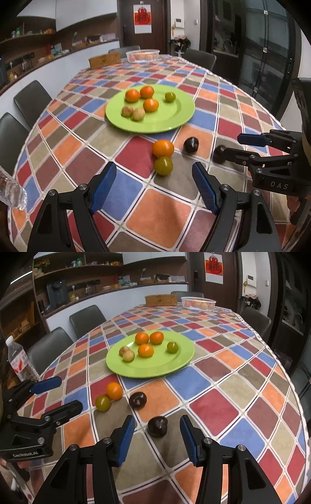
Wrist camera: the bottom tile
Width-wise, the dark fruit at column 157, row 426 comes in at 0.03m.
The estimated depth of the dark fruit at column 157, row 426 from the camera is 0.15m.
